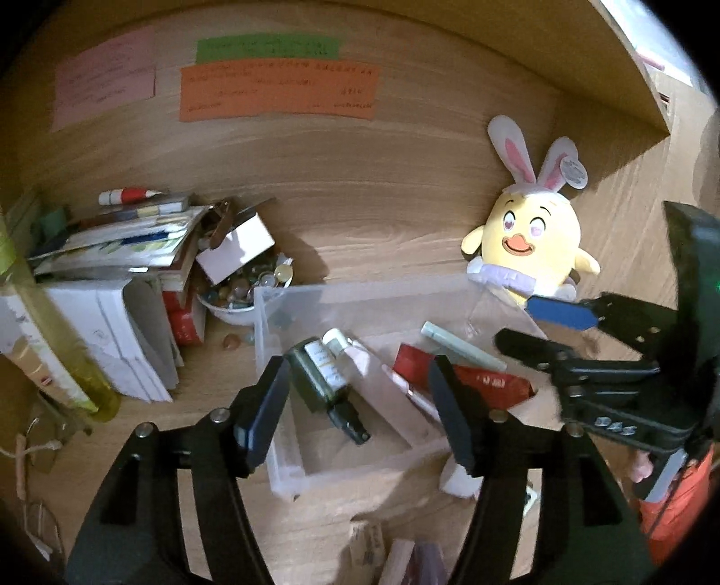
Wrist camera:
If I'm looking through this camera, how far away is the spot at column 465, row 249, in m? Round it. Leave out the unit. 0.42
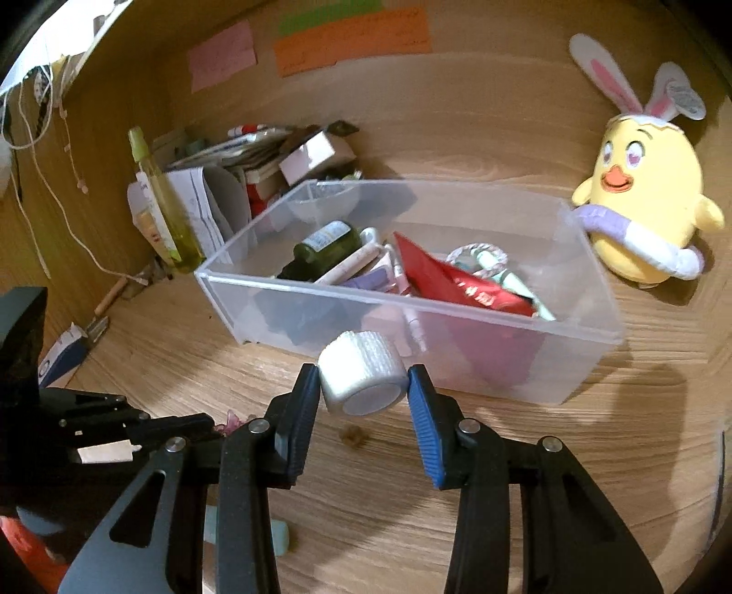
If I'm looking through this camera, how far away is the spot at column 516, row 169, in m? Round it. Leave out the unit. 0.29
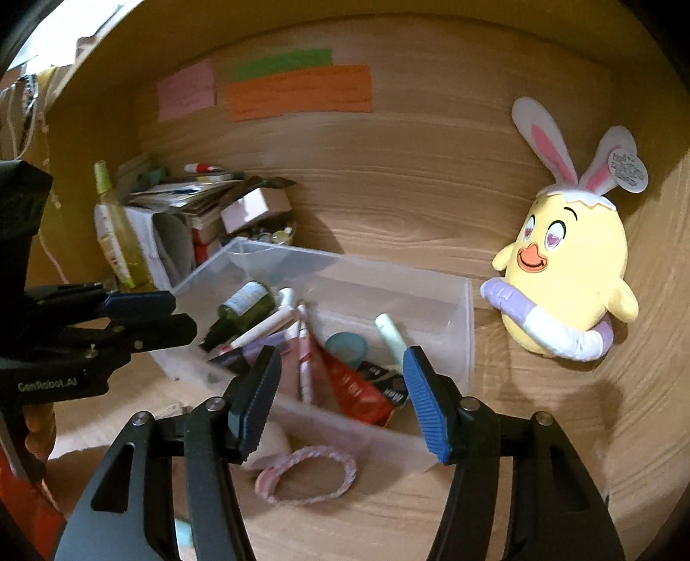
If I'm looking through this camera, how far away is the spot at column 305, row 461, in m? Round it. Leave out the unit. 0.17
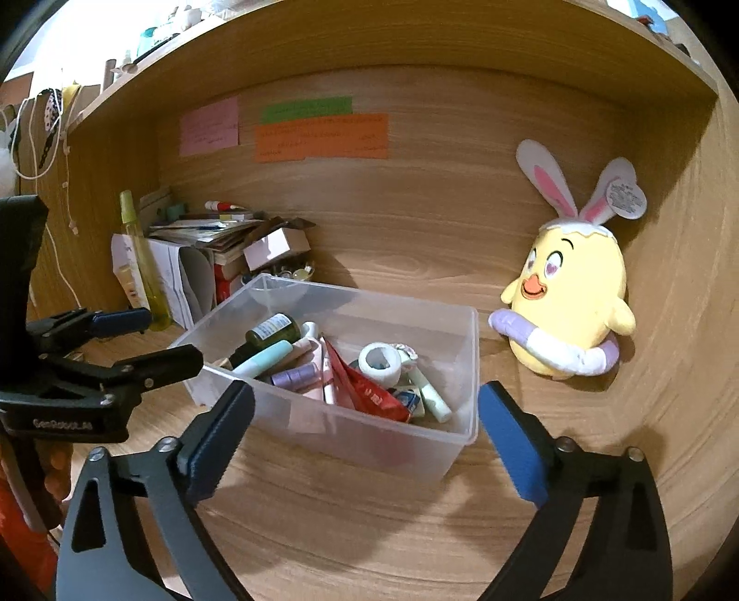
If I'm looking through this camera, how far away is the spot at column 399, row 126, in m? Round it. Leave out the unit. 0.32
